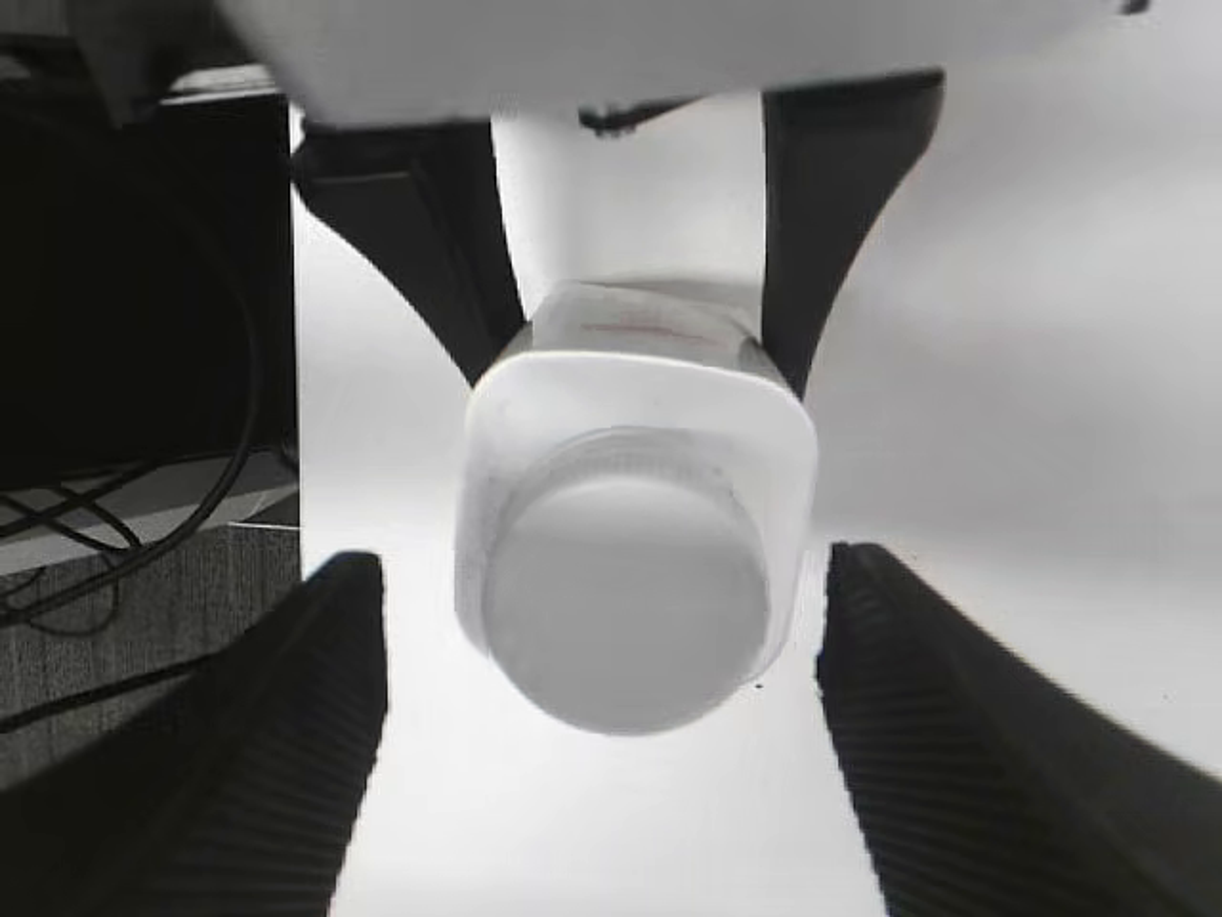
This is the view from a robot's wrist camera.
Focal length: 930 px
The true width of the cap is 4 centimetres.
